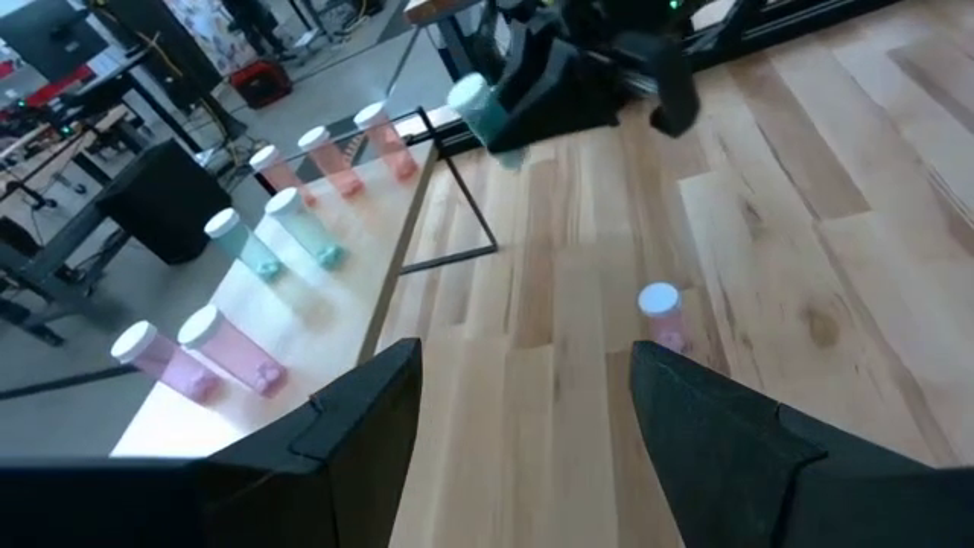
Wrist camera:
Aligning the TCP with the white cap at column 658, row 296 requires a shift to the right.
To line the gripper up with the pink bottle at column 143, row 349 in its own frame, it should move 22 centimeters to the left and 9 centimeters down.
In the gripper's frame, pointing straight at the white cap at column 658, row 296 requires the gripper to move down.
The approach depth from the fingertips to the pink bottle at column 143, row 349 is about 17 centimeters.
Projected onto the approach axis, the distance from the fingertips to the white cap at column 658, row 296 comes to 22 centimeters.
